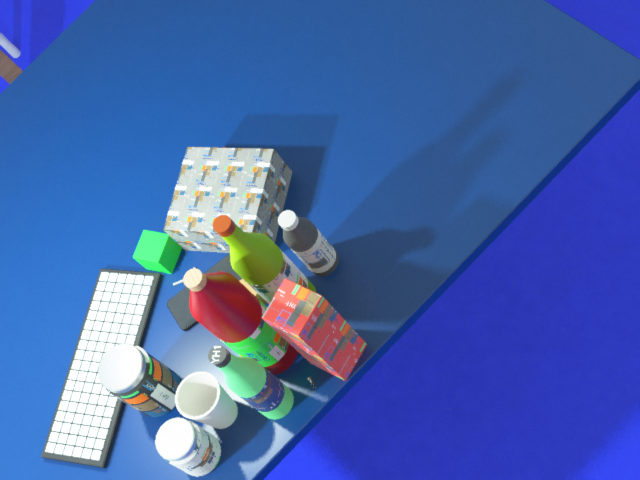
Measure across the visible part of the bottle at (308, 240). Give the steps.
True size ~ 5.2 cm
Opposite edges: (295, 252), (319, 231)
Size in the image = sqrt((319 - 295)**2 + (252 - 231)**2) = 32 px
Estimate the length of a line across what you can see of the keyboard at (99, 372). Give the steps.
True size ~ 35.7 cm
Opposite edges: (73, 462), (130, 271)
Size in the image = sqrt((130 - 73)**2 + (462 - 271)**2) = 199 px
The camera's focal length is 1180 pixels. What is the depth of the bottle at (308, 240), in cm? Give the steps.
Distance = focal length * true size / size in the image = 1180 * 5.2 / 32 = 191.8 cm
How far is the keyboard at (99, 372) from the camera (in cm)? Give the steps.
Distance = focal length * true size / size in the image = 1180 * 35.7 / 199 = 211.7 cm
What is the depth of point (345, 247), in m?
2.03
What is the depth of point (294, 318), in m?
1.76
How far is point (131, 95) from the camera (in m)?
2.35
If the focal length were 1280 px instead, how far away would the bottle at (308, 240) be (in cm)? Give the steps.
Distance = focal length * true size / size in the image = 1280 * 5.2 / 32 = 208.0 cm
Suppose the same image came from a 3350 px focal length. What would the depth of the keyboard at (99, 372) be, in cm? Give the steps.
Distance = focal length * true size / size in the image = 3350 * 35.7 / 199 = 601.0 cm
